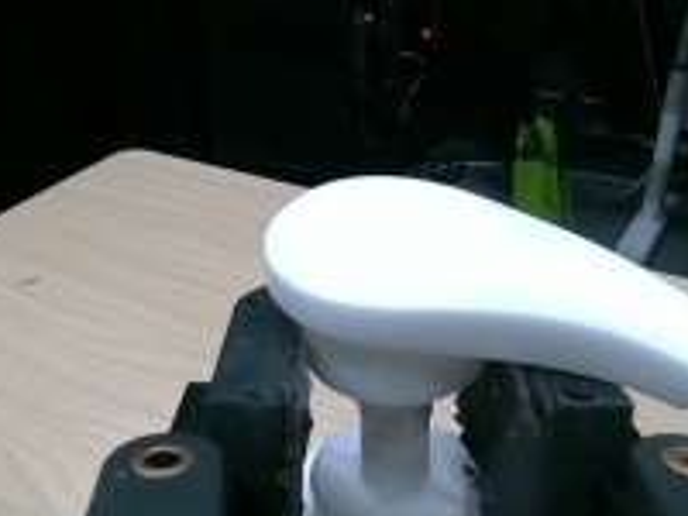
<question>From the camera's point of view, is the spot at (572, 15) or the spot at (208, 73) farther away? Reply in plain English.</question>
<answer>In this photo, of the spot at (208, 73) and the spot at (572, 15), the more distant one is the spot at (572, 15).</answer>
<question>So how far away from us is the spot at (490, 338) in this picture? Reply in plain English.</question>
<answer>Measured from the camera, the spot at (490, 338) is 84 mm away.</answer>
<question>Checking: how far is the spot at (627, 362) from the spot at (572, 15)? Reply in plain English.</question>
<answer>A string stretched from the spot at (627, 362) to the spot at (572, 15) would measure 2159 mm.</answer>
